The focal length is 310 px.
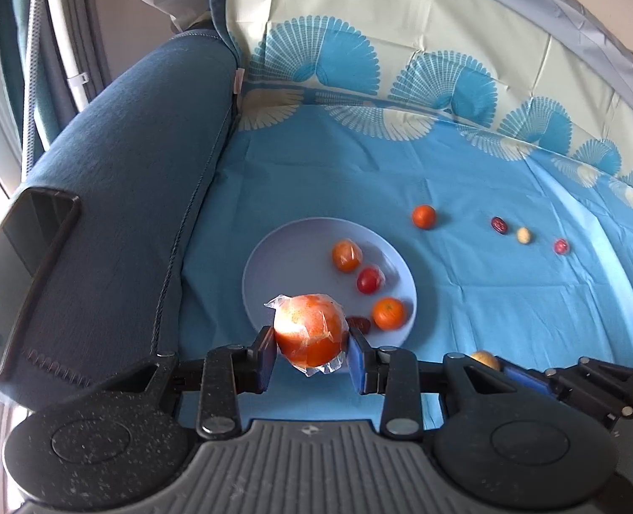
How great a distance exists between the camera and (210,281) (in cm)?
35.1

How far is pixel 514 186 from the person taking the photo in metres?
0.550

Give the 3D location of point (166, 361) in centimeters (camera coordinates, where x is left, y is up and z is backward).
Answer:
(4.7, -3.3, -8.6)

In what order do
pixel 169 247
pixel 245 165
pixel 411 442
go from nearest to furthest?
pixel 411 442 → pixel 169 247 → pixel 245 165

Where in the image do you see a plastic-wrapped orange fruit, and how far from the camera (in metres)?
(311, 335), 0.134 metres

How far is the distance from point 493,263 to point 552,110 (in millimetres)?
535

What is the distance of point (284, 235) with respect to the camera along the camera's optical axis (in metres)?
0.385

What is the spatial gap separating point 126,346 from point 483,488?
0.863 feet

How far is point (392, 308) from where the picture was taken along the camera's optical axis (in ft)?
1.091

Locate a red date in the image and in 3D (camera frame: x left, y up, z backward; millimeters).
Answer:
(498, 224), at (-307, 54, -462)

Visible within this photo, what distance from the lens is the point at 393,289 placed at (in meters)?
0.370

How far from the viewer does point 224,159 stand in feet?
1.645

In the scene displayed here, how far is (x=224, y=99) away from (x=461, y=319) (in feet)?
1.700

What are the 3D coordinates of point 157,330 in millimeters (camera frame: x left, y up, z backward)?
(153, -71, -268)

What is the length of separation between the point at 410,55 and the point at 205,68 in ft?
1.331

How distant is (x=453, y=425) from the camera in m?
0.057

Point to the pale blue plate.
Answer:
(280, 272)

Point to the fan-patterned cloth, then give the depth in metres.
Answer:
[406,83], 0.572 metres

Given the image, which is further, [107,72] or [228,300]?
[107,72]

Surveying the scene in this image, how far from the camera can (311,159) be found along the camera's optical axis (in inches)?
20.21

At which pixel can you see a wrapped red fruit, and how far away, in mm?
[562,247], 447 mm

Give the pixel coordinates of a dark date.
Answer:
[360,324]

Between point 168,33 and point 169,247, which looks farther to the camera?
point 168,33
